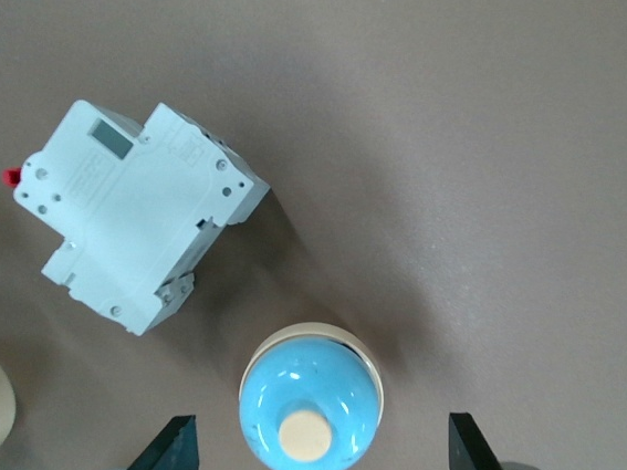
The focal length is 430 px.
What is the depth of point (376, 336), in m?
0.196
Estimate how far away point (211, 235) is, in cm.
17.4
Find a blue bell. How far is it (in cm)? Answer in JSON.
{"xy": [310, 414], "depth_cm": 15.9}
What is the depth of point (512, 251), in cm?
19.1
